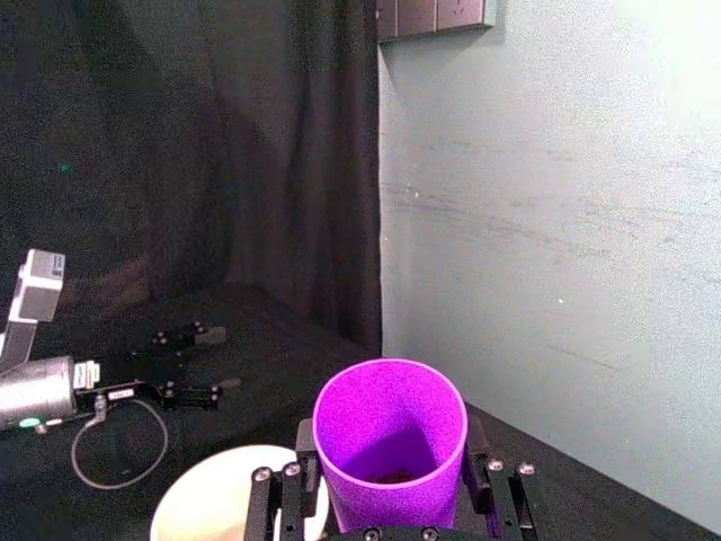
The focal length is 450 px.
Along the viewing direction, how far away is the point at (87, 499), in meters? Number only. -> 0.438
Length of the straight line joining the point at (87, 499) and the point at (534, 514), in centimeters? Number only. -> 47.6
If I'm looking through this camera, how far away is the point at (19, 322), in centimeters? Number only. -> 33.5
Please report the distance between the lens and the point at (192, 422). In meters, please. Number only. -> 0.549
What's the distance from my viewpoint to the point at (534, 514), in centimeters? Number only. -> 12.3
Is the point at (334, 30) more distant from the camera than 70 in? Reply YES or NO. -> NO
